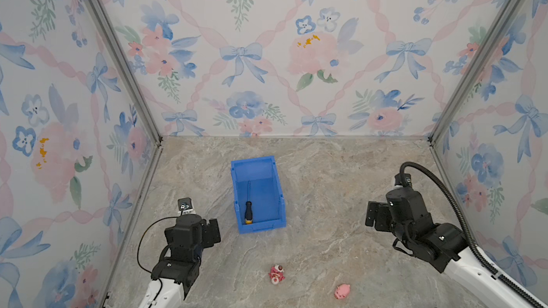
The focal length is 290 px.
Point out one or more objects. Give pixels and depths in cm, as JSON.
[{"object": "pink pig toy", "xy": [342, 291], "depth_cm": 82.3}, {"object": "red white small toy", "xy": [276, 275], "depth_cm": 82.9}]
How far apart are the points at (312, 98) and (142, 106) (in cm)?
64.7
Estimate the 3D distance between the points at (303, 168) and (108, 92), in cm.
71.4
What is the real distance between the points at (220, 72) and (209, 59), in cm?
6.0
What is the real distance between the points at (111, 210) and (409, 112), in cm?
114.5
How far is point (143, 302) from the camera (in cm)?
52.6
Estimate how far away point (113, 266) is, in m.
0.938
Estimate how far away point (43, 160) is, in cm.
64.8
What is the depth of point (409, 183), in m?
0.666
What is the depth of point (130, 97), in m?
1.057
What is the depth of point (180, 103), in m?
1.131
